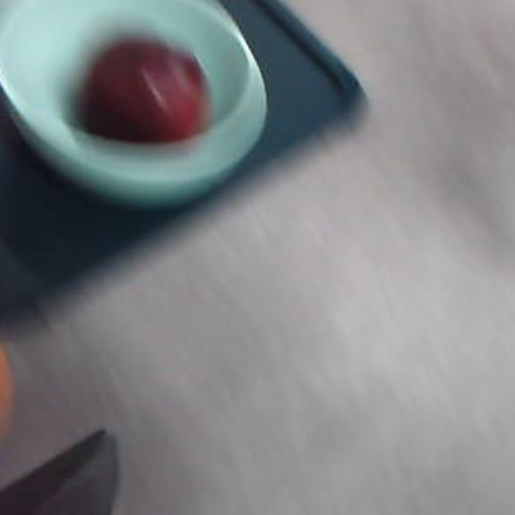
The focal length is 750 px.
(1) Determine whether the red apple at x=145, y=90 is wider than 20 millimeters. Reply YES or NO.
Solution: YES
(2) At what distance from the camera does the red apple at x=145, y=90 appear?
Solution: It's roughly 0.347 meters from the lens.
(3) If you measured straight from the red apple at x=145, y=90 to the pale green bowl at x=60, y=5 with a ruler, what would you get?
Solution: Around 0.079 meters, point to point.
